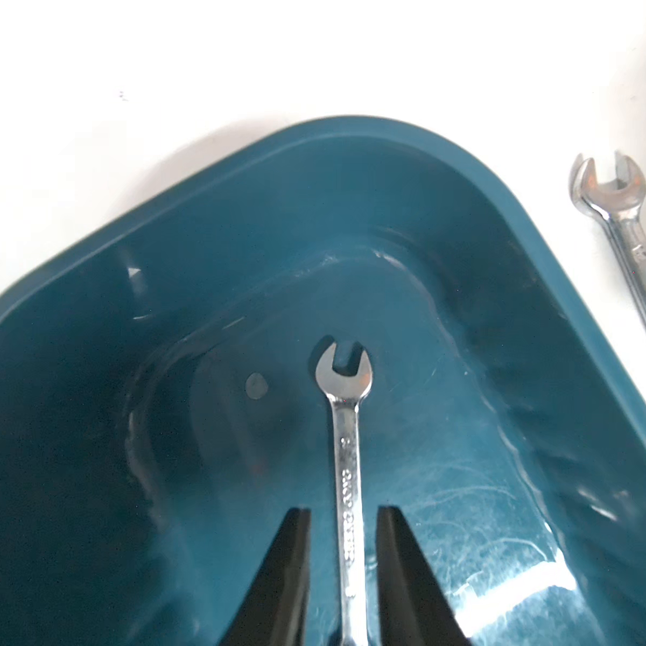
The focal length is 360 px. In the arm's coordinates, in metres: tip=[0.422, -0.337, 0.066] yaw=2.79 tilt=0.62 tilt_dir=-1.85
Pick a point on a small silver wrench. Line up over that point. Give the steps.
Small silver wrench: at (345, 436)
Where the gripper would land: (351, 476)
Gap right in the picture ≈ -0.002 m
Gap up in the picture ≈ 0.014 m
Picture right, in the arm's axes = (cos(yaw), sin(yaw)) = (cos(2.79), sin(2.79)) = (-0.939, 0.344)
Picture up, in the arm's axes = (-sin(yaw), cos(yaw)) = (-0.344, -0.939)
Move = gap right × picture right + gap up × picture up = -0.002 × (-0.939, 0.344) + 0.014 × (-0.344, -0.939) = (-0.003, -0.014) m
Goal = tip + move = (0.422, -0.337) + (-0.003, -0.014) = (0.419, -0.351) m
Distance to move = √((-0.003)² + (-0.014)²) = 0.014 m
Lined up before the move (within 0.02 m)? 0.014 < 0.02, so yes
